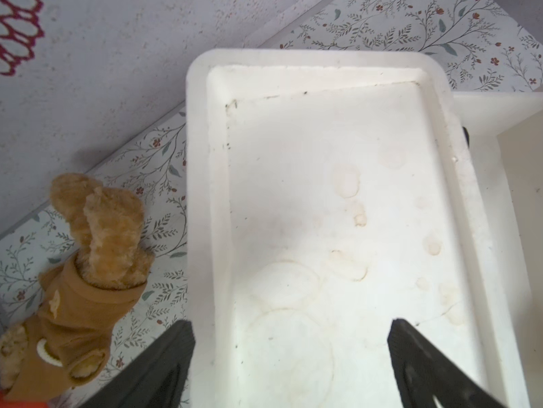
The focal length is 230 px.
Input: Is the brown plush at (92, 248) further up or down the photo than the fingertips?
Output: up
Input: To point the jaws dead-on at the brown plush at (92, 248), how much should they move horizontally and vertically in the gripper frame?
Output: 278 millimeters left, 103 millimeters down
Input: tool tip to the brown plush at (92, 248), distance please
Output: about 350 millimeters
